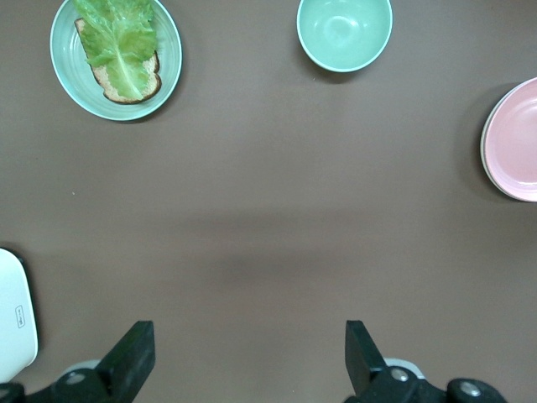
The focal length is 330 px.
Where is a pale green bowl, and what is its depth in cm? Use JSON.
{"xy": [344, 34], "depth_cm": 48.7}
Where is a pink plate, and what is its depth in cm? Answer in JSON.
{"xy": [509, 133], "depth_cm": 52.4}
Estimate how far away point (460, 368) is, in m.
0.607
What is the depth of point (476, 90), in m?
0.518
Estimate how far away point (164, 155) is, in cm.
53.9
